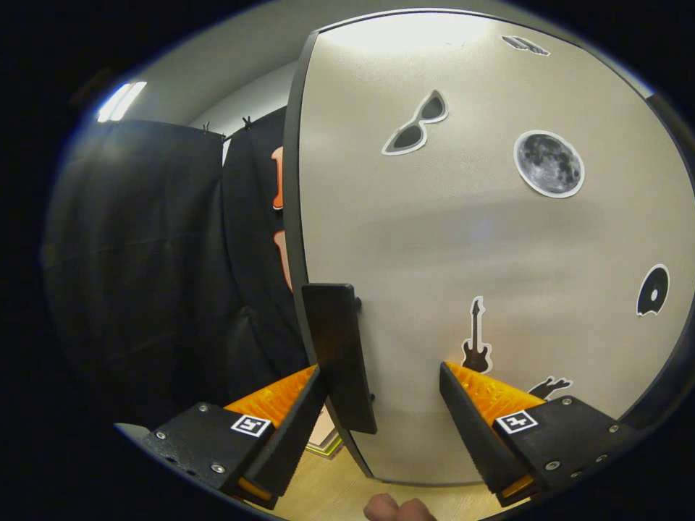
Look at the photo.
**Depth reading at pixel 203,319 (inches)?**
Close to 30.7 in.

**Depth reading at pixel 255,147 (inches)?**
Close to 35.0 in.

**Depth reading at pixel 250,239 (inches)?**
Close to 36.0 in.

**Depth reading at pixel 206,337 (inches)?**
Close to 30.4 in.

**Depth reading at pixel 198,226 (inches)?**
Close to 32.3 in.

